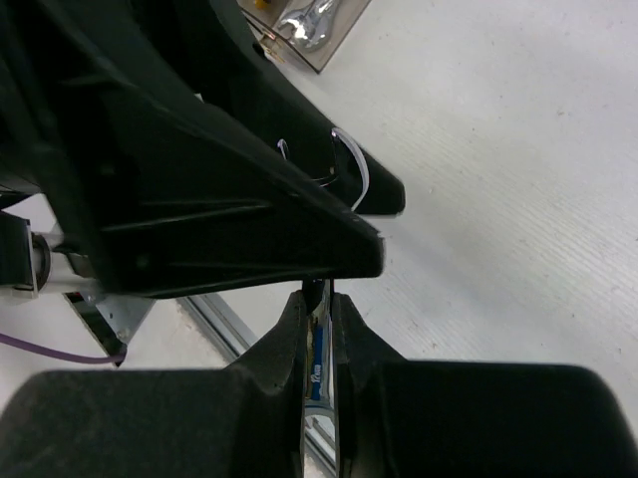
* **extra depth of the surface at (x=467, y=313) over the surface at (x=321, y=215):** 19.8 cm.
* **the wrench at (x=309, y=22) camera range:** 36.9 cm.
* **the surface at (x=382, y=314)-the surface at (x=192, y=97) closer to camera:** The surface at (x=192, y=97).
